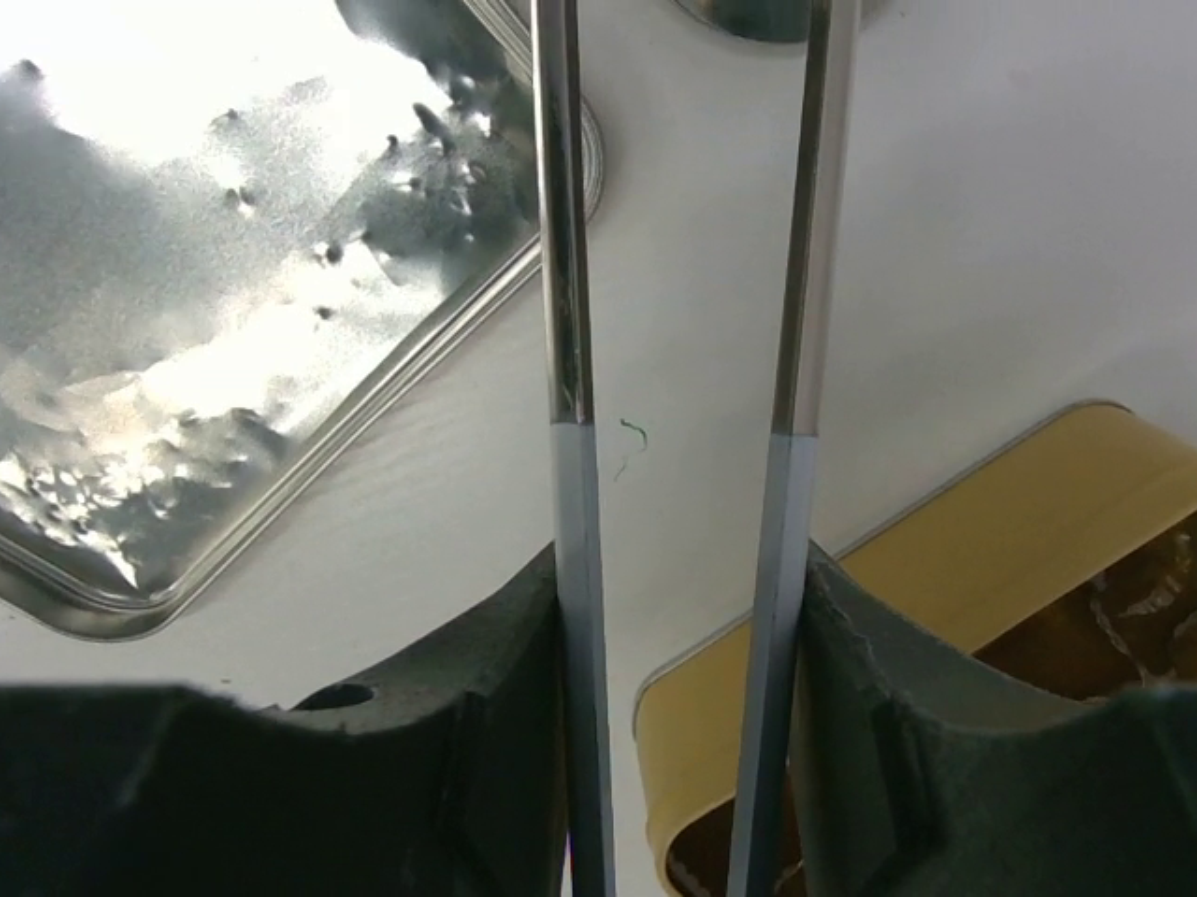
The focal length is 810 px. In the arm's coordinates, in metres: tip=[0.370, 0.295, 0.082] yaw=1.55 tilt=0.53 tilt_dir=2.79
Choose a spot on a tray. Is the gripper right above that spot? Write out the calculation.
Tray: pixel (217, 182)
Going straight down, the gripper lands at: (633, 415)
Error right in the picture ≈ -0.090 m
Error up in the picture ≈ 0.060 m
Picture right, in the arm's axes = (cos(yaw), sin(yaw)) = (cos(1.55), sin(1.55)) = (0.021, 1.000)
Picture up, in the arm's axes = (-sin(yaw), cos(yaw)) = (-1.000, 0.021)
Move = error right × picture right + error up × picture up = -0.090 × (0.021, 1.000) + 0.060 × (-1.000, 0.021) = (-0.062, -0.089) m
Goal = tip + move = (0.370, 0.295) + (-0.062, -0.089) = (0.308, 0.206) m
Length of the move = √((-0.062)² + (-0.089)²) = 0.108 m
Lined up (within 0.02 m)? 0.108 ≥ 0.02, so no
